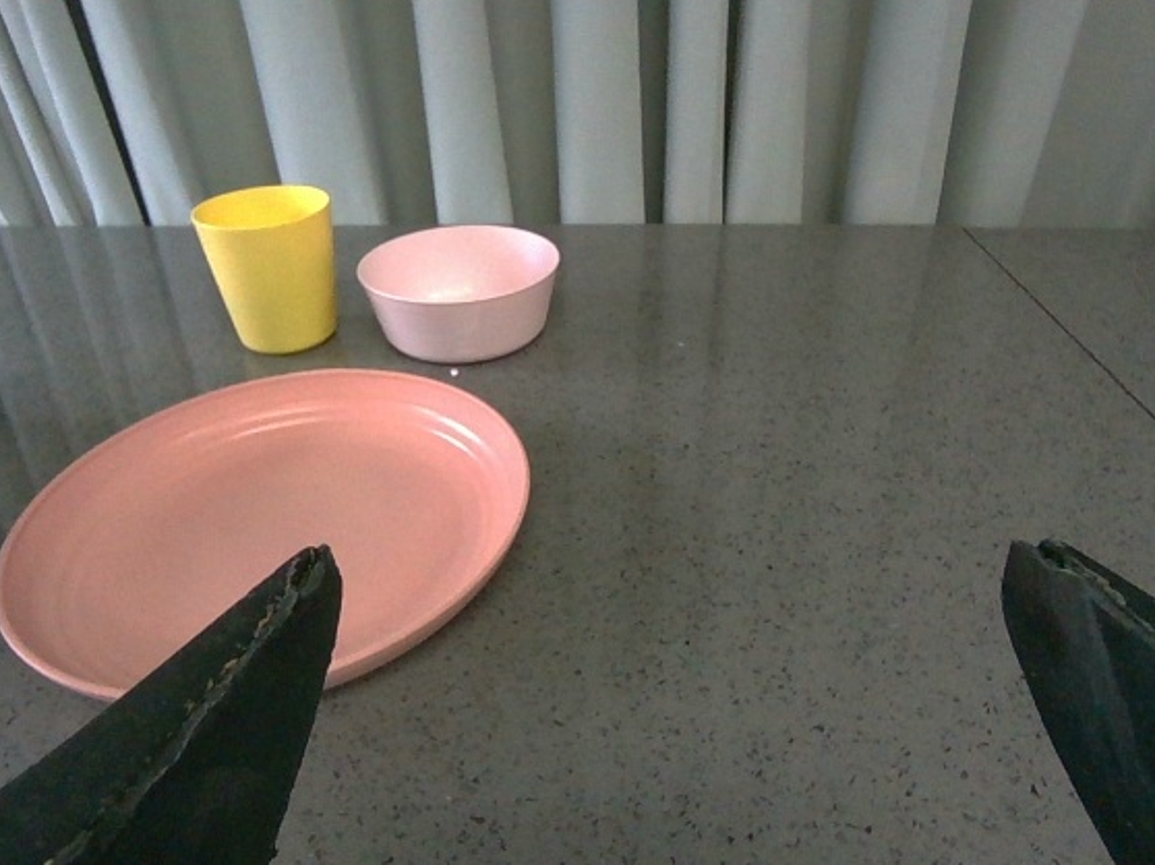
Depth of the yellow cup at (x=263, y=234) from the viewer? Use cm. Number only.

44.6

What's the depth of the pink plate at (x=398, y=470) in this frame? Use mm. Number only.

383

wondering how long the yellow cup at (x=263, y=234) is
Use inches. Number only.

4.1

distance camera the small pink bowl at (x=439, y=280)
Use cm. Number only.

55.9

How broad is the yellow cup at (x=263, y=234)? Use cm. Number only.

6.5

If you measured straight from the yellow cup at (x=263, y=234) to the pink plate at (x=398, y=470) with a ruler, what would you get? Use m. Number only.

0.162

